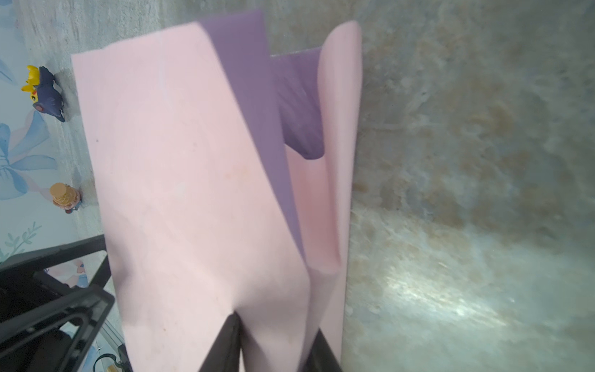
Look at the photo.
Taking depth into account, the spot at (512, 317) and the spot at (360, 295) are 6 centimeters apart.
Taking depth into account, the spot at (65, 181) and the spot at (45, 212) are 14 centimeters apart.
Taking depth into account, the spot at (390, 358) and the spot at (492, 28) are 15 centimeters apart.
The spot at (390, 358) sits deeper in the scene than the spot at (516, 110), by 5 centimeters.
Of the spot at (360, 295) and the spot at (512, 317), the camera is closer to the spot at (512, 317).
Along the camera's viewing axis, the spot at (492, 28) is 9 centimeters out.
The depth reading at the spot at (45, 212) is 48 centimeters.
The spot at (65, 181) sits 42 centimeters from the camera.
